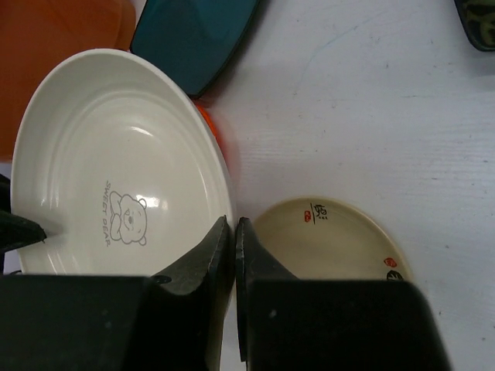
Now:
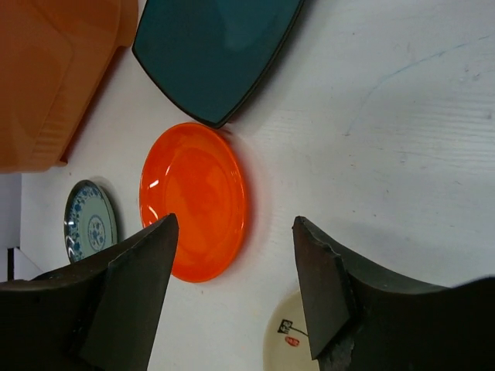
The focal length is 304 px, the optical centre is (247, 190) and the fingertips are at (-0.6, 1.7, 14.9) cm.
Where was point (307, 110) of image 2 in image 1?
[266, 80]
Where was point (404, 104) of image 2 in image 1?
[333, 66]
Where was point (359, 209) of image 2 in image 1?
[305, 148]
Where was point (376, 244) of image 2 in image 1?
[318, 172]
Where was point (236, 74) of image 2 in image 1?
[212, 57]
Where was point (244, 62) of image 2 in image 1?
[218, 49]
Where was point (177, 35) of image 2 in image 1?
[167, 35]
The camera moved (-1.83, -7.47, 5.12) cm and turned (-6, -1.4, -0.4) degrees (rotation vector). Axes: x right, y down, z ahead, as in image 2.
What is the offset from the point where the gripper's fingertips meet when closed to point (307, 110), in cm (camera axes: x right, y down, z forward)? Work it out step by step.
Same point in image 1: (266, 80)
Lens distortion: small
With the camera's turn undone = (266, 80) rotated by (6, 1.4, 0.4) degrees = (275, 42)
Disparity in y = 42 - 110 = -68 px
Pixels from centre = 42 - 190 = -148 px
Depth = (focal length * move down - pixels from centre * move ahead) / disparity = (304 * (-7.47) - (-148) * 5.12) / (-68) = (-2270.88 - (-757.76)) / (-68) = -1513.12 / (-68) = 22.3 cm
Right of the camera = (x - centre x) * depth / focal length = (307 - 247) * 22.3 / 304 = 4.4 cm
Down from the camera = (y - centre y) * depth / focal length = (110 - 190) * 22.3 / 304 = -5.9 cm
Offset = (right, down, depth) - fingertips = (4.4, -5.9, 22.3) - (-0.6, 1.7, 14.9) = (5.0, -7.6, 7.4) cm
If I closed now, would that point be between the fingertips? no
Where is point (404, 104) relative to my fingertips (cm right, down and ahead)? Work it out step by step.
Same point in image 1: (333, 66)
Lens distortion: small
With the camera's turn undone = (333, 66) rotated by (6, 1.4, 0.4) degrees = (347, 27)
Disparity in y = 27 - 104 = -77 px
Pixels from centre = 27 - 190 = -163 px
Depth = (focal length * move down - pixels from centre * move ahead) / disparity = (304 * (-7.47) - (-163) * 5.12) / (-77) = (-2270.88 - (-834.56)) / (-77) = -1436.32 / (-77) = 18.7 cm
Right of the camera = (x - centre x) * depth / focal length = (404 - 247) * 18.7 / 304 = 9.7 cm
Down from the camera = (y - centre y) * depth / focal length = (104 - 190) * 18.7 / 304 = -5.3 cm
Offset = (right, down, depth) - fingertips = (9.7, -5.3, 18.7) - (-0.6, 1.7, 14.9) = (10.3, -7.0, 3.8) cm
If I closed now, would that point be between the fingertips? no
